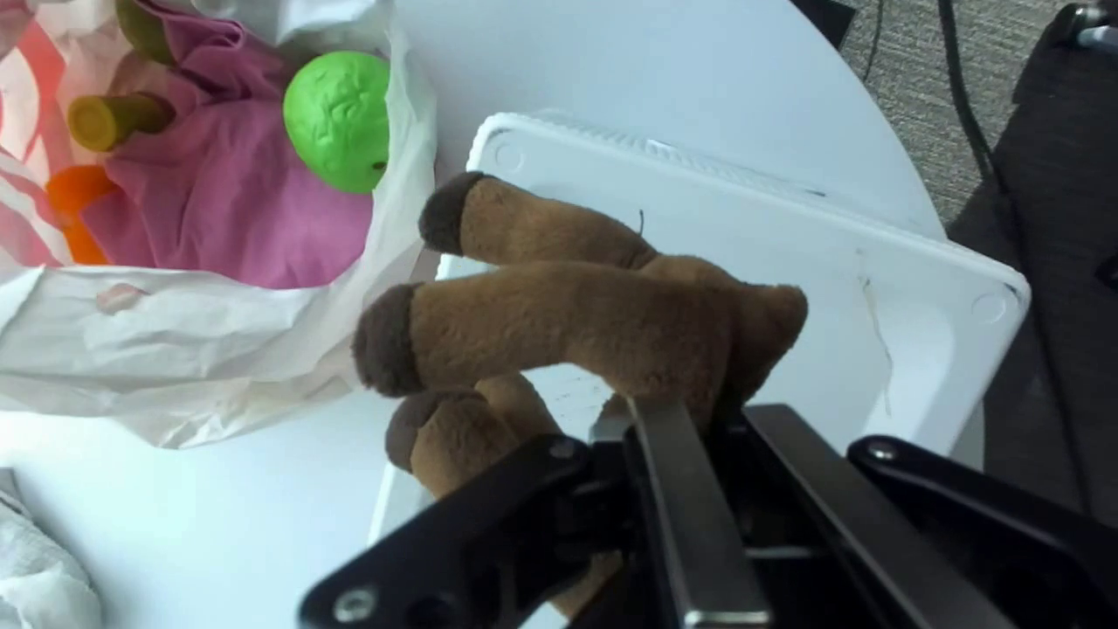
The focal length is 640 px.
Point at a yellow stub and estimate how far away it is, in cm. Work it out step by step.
Position in the image: (100, 121)
Opposite edges: (118, 96), (121, 143)
Size in the image = sqrt((121 - 118)^2 + (143 - 96)^2) = 47 px
Actual size ≈ 3.3 cm
Depth = focal length * actual size / size in the image = 640 * 3.3 / 47 = 44.9 cm
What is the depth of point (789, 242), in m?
0.29
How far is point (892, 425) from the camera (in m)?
0.30
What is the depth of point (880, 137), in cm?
42.4
